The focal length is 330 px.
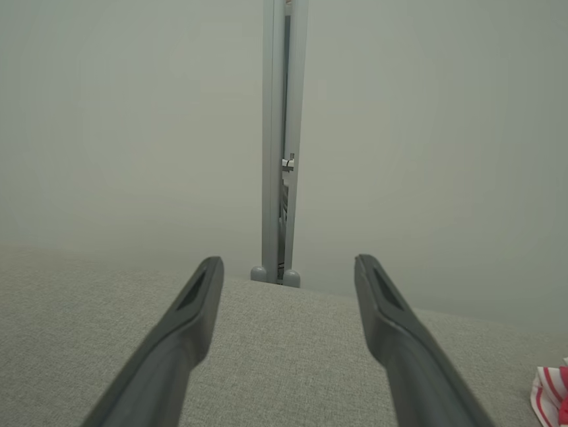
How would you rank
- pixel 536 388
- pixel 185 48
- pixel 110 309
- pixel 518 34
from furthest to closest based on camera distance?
pixel 185 48, pixel 518 34, pixel 110 309, pixel 536 388

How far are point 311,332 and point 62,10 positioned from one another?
2.670 ft

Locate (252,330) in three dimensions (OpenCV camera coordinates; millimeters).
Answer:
(-33, 121, 328)

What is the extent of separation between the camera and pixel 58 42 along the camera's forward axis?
70.7cm

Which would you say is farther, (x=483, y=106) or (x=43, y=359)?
(x=483, y=106)

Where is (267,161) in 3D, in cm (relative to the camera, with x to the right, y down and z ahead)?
(-3.5, -10.6, 67.6)

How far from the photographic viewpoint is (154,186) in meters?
0.752

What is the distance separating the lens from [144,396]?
57mm

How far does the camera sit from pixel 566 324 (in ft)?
1.963

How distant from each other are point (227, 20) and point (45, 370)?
608mm

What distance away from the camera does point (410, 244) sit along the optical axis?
646mm

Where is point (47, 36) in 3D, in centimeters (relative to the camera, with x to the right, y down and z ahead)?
(-51.1, -38.3, 70.8)

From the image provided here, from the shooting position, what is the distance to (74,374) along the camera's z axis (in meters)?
0.258

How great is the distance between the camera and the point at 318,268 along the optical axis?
72.1 centimetres

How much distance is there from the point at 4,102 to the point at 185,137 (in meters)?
0.497

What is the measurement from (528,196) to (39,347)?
0.725 meters

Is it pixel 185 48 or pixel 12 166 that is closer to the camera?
pixel 185 48

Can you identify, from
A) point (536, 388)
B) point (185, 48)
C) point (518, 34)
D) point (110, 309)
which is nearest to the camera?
point (536, 388)

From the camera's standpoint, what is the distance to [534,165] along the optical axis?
547 mm

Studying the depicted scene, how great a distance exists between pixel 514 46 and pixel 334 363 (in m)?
0.556

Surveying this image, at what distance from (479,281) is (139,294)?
2.004 feet

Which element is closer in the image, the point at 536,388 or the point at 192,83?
the point at 536,388

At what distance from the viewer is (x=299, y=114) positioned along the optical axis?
63.8 centimetres
